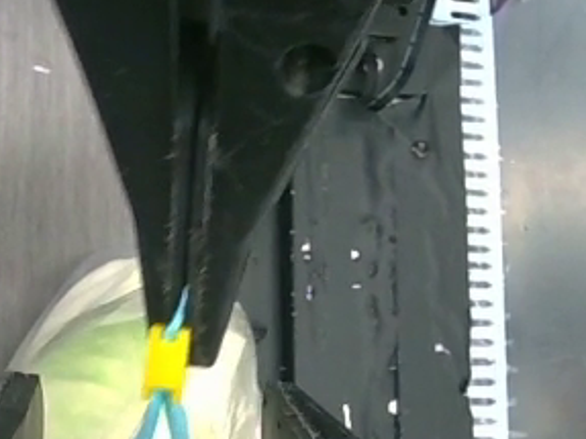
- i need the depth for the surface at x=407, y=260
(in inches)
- 18.3 inches.
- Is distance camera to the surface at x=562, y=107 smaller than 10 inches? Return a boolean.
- False
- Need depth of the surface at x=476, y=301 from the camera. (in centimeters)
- 47.5 centimeters.
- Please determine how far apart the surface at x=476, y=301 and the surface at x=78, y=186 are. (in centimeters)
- 23.3 centimeters.
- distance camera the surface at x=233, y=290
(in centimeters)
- 15.1 centimeters.
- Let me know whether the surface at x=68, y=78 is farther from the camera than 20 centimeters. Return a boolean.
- True
